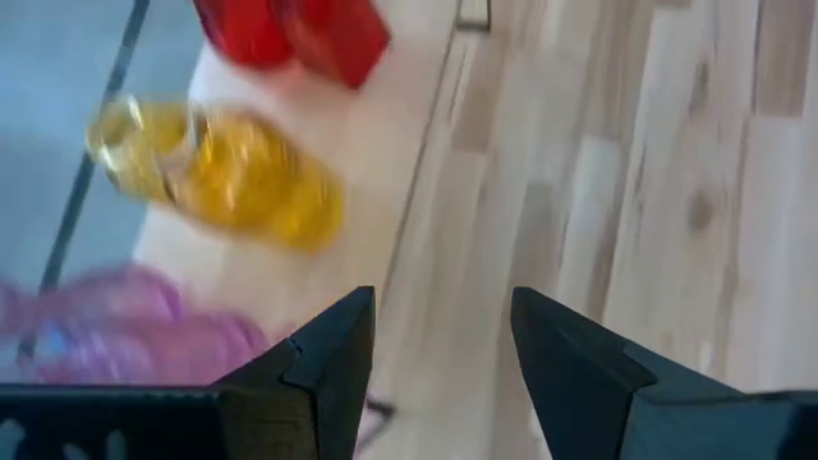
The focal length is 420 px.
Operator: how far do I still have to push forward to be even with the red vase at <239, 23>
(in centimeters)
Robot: 21.0 centimeters
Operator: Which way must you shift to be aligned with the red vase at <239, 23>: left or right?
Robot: Left
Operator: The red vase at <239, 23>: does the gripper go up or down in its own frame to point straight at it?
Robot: Up
